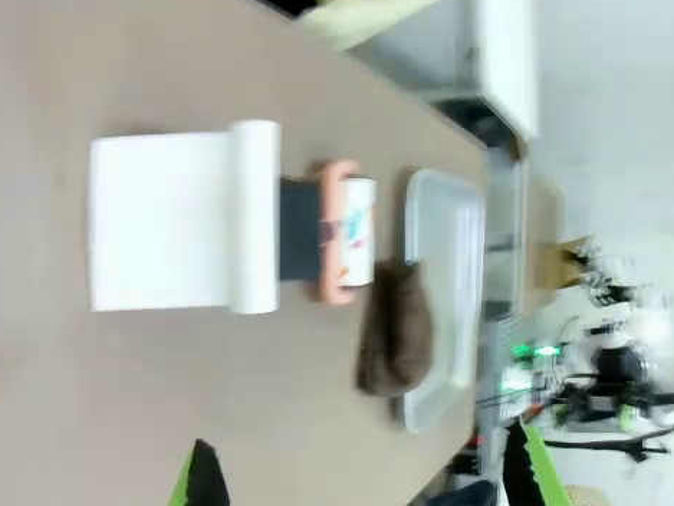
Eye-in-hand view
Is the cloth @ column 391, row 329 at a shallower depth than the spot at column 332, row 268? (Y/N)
N
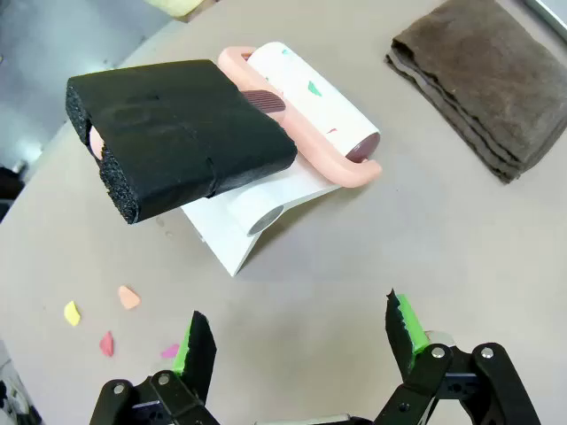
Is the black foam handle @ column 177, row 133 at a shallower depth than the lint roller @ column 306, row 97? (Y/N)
Y
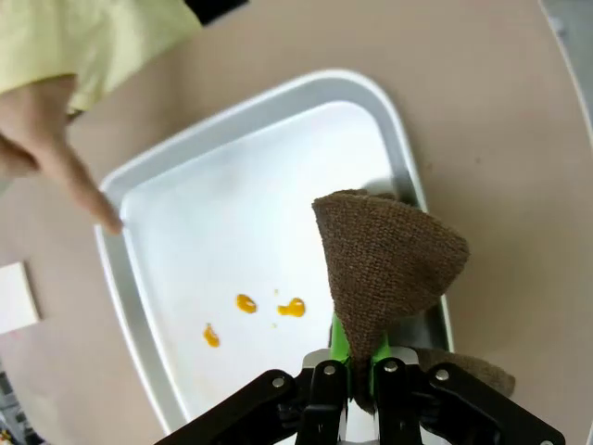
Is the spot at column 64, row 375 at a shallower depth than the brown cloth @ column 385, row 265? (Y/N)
N
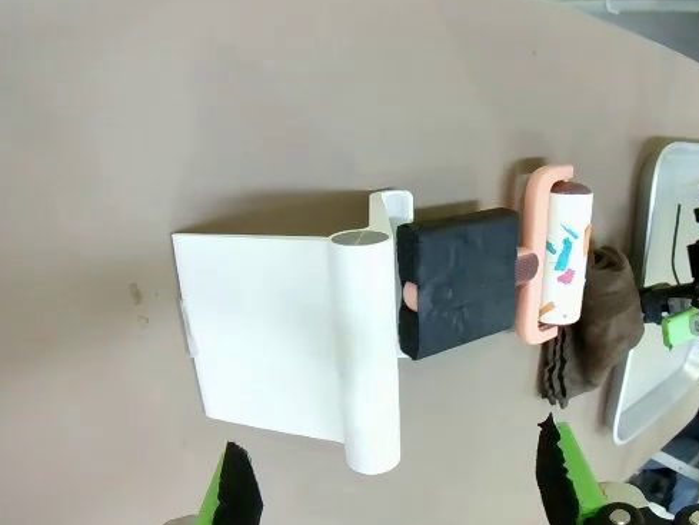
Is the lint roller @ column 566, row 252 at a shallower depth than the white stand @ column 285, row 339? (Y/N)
N
